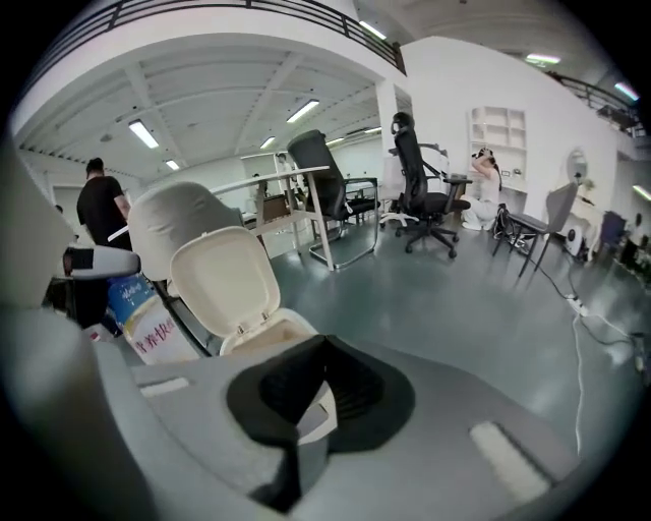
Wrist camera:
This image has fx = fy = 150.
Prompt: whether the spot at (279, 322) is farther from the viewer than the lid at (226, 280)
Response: yes

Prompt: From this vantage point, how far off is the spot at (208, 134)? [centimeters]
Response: 268.9 cm

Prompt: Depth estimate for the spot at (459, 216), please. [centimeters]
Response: 204.1 cm

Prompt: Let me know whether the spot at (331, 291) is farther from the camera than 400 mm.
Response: yes

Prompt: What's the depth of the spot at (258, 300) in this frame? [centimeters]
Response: 34.4 cm

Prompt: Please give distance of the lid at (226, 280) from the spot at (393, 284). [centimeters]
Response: 95.6 cm

